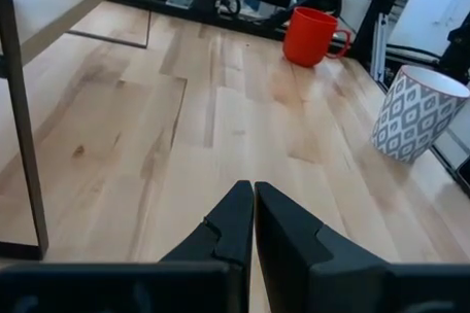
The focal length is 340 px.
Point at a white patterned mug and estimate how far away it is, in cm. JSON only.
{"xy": [428, 97], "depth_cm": 41.4}
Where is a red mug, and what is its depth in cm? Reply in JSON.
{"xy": [313, 25], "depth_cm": 66.3}
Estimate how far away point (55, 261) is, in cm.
23.6
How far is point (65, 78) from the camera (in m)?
0.433
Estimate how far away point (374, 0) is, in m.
0.792
